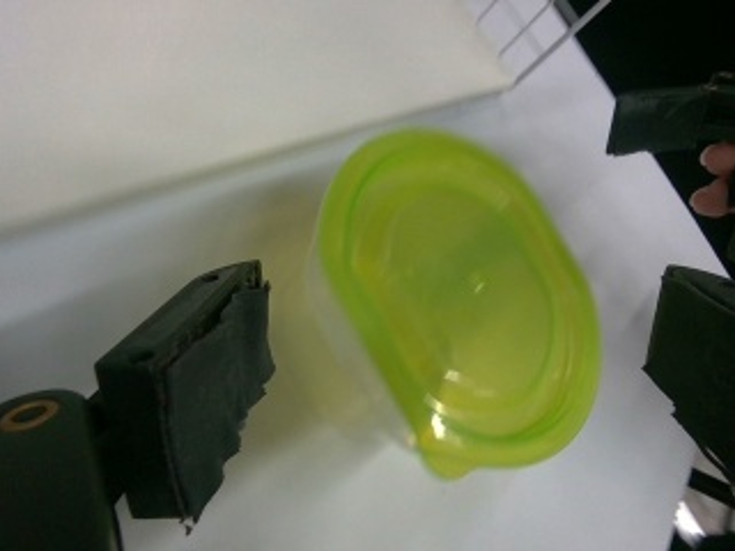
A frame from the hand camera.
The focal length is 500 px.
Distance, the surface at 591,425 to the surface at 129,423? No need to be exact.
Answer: 232mm
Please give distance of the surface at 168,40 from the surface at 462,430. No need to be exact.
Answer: 161mm
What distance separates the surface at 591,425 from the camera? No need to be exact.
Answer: 241mm
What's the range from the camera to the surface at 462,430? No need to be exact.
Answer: 125mm
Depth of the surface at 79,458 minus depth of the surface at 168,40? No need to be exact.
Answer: -118mm
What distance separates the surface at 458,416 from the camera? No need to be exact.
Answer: 126mm
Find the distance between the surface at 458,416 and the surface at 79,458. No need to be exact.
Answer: 89mm
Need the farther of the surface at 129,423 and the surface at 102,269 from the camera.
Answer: the surface at 102,269
